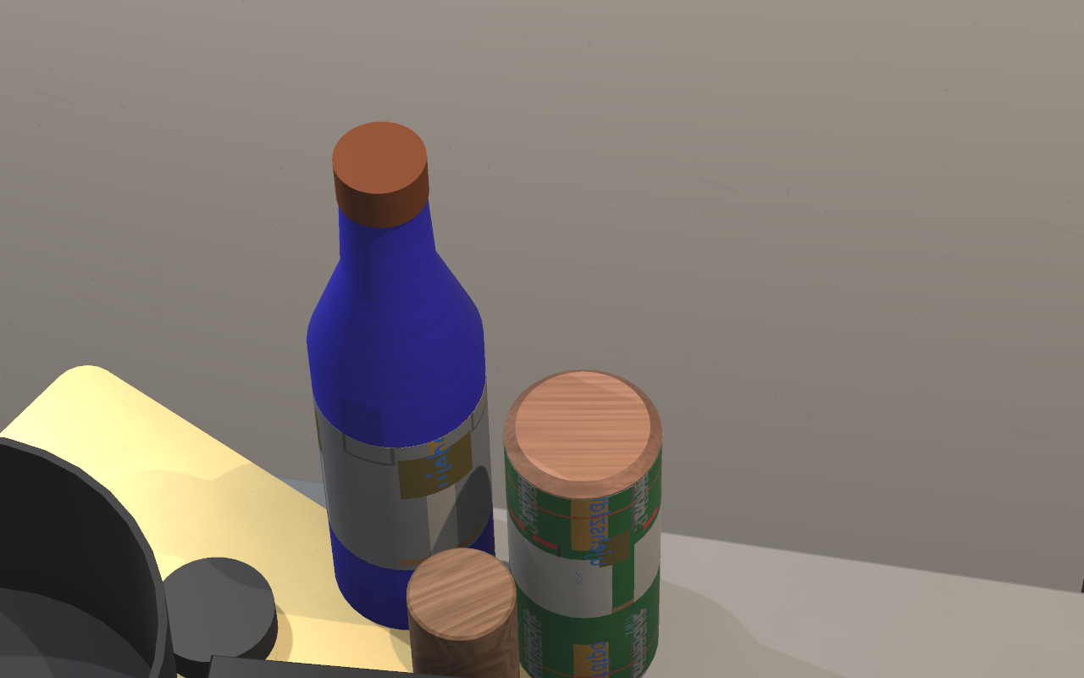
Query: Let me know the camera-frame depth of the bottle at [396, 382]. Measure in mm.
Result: 1103 mm
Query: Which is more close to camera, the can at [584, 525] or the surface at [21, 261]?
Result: the can at [584, 525]
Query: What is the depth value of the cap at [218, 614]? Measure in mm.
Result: 1207 mm
